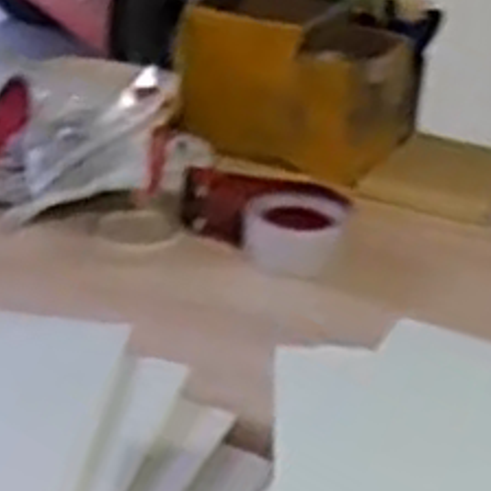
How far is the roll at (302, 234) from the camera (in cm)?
116.9
